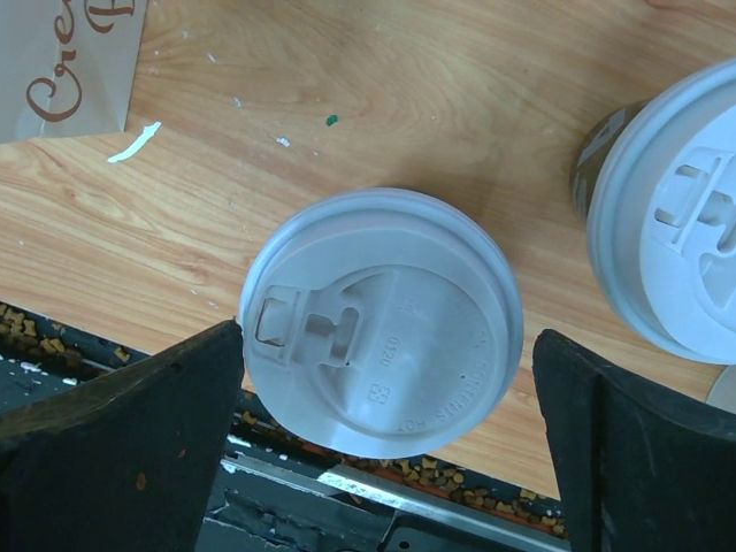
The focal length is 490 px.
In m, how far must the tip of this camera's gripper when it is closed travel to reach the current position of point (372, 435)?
0.034

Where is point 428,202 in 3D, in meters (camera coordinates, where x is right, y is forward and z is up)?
(0.018, 0.141, 0.021)

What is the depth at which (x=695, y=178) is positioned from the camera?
118 mm

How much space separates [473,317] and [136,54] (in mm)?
194

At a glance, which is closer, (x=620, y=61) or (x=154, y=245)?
(x=620, y=61)

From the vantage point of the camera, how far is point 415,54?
21.2cm

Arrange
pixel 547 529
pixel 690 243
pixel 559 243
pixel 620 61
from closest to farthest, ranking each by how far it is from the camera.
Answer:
pixel 690 243, pixel 620 61, pixel 559 243, pixel 547 529

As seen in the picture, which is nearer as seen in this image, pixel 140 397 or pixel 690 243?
pixel 140 397

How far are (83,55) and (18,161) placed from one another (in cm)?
9.2

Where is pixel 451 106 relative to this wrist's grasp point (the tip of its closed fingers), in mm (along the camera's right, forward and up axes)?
(31, 67, 93)

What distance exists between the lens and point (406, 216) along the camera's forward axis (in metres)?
0.138

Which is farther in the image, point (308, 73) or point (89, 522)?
point (308, 73)

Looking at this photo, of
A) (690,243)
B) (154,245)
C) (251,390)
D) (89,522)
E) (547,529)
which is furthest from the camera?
(547,529)

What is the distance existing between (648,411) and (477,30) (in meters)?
0.180

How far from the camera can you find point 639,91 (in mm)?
204

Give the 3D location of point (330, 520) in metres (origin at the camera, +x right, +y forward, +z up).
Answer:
(-0.023, 0.309, -0.152)

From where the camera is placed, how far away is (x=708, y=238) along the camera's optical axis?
0.407ft

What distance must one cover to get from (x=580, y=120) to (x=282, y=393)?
0.557ft

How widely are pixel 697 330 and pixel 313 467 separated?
0.753 ft

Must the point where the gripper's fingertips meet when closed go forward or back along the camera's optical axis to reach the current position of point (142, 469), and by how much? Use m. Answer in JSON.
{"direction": "back", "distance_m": 0.053}

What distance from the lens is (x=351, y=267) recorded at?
0.448 feet

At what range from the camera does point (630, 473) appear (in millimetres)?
78

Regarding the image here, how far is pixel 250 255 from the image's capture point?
25.4 centimetres

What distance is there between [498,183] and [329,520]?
0.228 metres

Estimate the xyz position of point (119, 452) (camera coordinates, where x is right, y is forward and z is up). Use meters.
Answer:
(-0.043, 0.089, -0.031)

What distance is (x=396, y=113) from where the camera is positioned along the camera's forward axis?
0.725ft

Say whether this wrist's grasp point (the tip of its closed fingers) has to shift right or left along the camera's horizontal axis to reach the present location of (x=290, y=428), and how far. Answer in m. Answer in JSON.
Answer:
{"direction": "left", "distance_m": 0.030}
